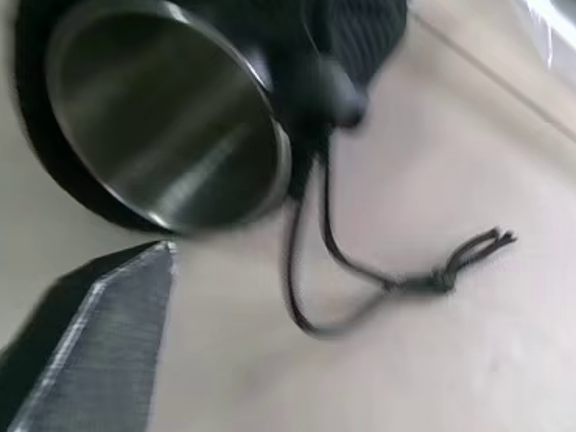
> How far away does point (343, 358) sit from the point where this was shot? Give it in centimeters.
14.5 cm
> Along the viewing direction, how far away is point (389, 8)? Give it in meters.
0.179 m
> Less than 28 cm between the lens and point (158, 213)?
yes
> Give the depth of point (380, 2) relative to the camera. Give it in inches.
6.9 in
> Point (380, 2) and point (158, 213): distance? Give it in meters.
0.087 m
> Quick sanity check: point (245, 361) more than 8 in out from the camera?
no
